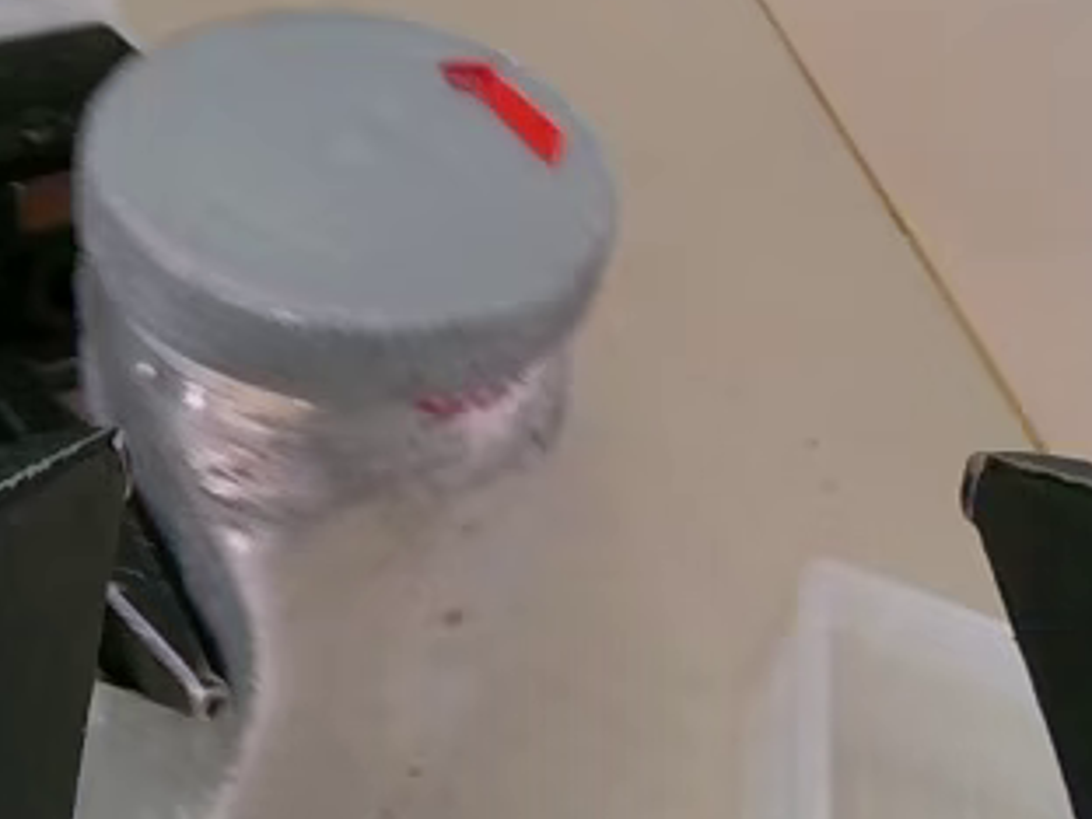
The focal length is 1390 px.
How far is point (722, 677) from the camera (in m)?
0.32
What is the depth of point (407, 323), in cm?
10.7
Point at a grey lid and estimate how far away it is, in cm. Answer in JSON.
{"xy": [327, 215], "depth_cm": 11.4}
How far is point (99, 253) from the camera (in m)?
0.12
